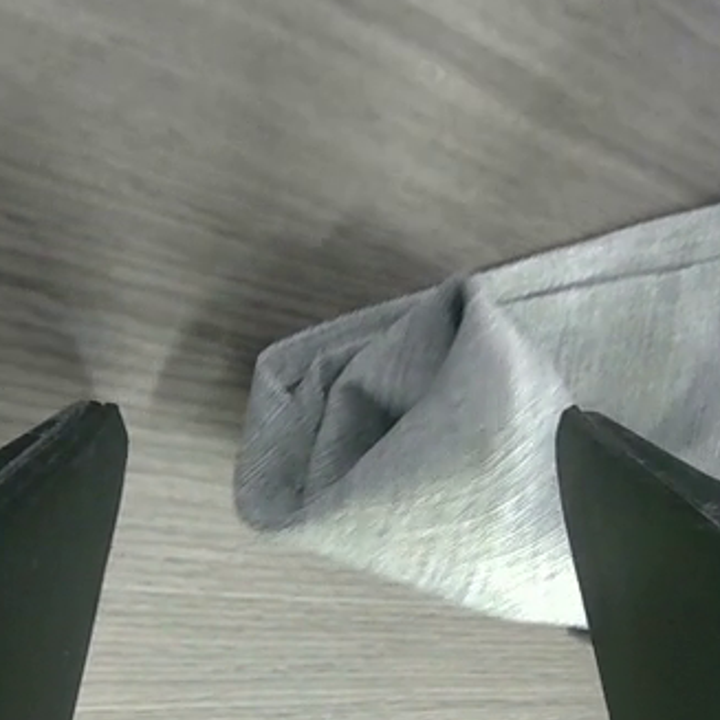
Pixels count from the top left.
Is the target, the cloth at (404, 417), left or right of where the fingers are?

right

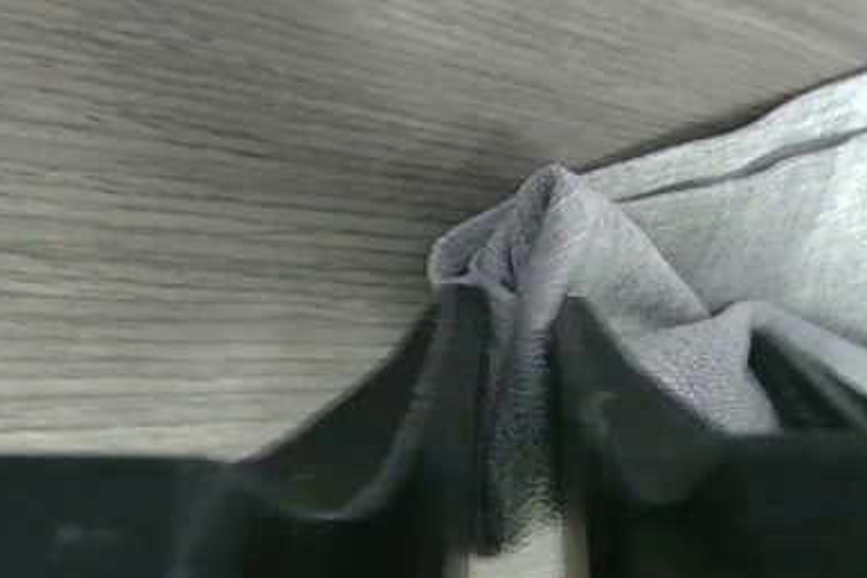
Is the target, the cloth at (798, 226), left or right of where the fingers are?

right

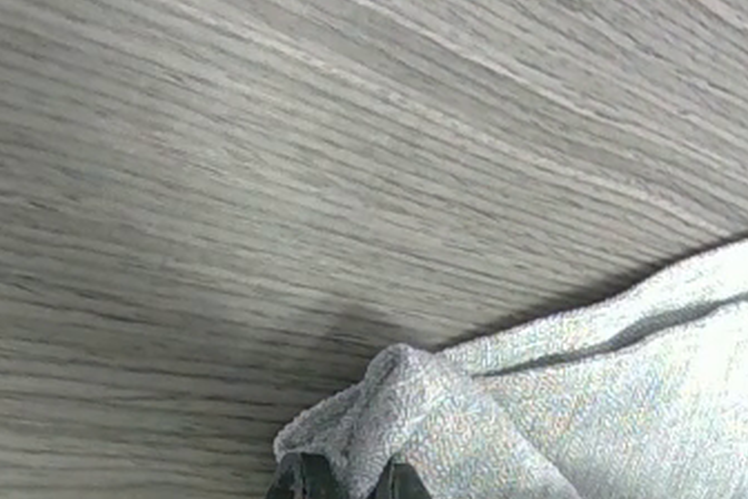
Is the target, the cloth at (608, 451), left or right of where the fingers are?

right

